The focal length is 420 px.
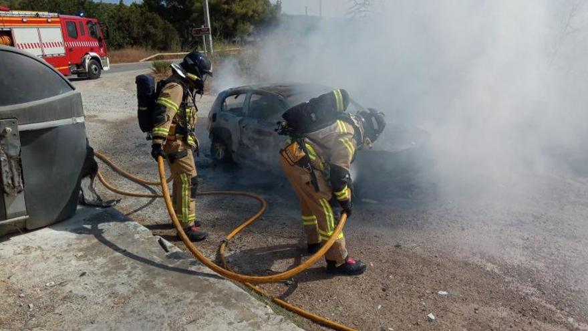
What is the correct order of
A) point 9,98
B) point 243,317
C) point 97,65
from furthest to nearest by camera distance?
1. point 97,65
2. point 9,98
3. point 243,317

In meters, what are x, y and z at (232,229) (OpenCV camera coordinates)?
(-0.67, 0.69, 4.56)

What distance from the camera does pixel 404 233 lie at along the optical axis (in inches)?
170

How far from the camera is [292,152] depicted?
352cm

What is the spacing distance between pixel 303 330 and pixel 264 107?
3930 mm

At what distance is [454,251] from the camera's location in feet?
13.0

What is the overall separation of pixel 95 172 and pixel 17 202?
0.93m

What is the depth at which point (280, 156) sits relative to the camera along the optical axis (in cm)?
364

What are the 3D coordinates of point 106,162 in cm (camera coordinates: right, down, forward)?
(-297, -5, 668)

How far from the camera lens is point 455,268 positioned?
12.1ft

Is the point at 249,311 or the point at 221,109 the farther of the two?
the point at 221,109

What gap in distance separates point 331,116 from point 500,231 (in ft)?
7.55

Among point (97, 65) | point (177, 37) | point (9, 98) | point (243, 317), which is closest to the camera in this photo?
point (243, 317)

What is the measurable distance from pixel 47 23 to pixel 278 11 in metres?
11.8

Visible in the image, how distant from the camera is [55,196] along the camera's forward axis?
3754 mm

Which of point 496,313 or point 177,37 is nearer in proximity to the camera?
point 496,313

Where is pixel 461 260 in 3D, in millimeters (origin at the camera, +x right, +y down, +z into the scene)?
(1511, 857, 3803)

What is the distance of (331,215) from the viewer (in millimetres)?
3520

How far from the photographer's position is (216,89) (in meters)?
14.0

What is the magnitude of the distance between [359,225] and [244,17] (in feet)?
107

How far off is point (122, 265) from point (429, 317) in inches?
92.9

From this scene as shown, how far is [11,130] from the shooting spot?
3289mm
